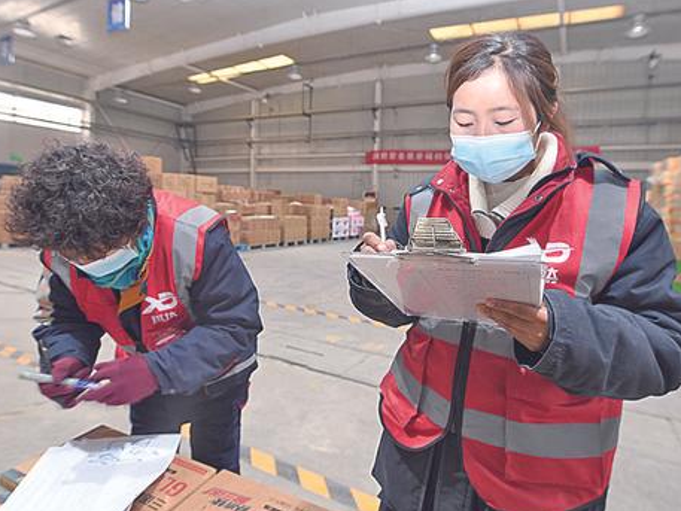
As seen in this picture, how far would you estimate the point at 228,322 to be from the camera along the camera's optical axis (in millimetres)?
1256

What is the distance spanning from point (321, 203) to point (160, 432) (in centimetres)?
1369

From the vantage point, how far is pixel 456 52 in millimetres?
871

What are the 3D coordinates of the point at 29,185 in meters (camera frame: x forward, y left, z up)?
(1.02, 0.74, 0.17)

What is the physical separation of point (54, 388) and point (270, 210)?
1142 cm

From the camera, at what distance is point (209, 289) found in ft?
4.09

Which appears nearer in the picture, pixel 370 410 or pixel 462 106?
pixel 462 106

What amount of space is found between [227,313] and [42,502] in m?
0.55

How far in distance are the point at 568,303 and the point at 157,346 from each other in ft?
3.70

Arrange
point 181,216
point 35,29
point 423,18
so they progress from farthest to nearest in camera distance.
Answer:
point 35,29 → point 423,18 → point 181,216

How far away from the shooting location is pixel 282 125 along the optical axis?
62.5 feet

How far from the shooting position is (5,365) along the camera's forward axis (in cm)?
353

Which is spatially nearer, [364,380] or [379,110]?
[364,380]

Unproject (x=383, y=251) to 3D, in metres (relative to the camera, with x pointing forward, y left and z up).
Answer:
(0.83, -0.08, 0.01)

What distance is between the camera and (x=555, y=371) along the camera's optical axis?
2.25ft

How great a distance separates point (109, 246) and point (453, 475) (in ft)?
3.17

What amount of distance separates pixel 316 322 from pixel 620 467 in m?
3.06

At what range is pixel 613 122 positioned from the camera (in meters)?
12.7

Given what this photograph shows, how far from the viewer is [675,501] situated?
2120mm

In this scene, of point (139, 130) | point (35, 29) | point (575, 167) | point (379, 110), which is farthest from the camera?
point (139, 130)

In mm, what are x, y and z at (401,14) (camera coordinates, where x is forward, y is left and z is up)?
(9551, -1426, 5622)

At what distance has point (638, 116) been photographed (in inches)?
492

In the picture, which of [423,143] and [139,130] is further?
[139,130]
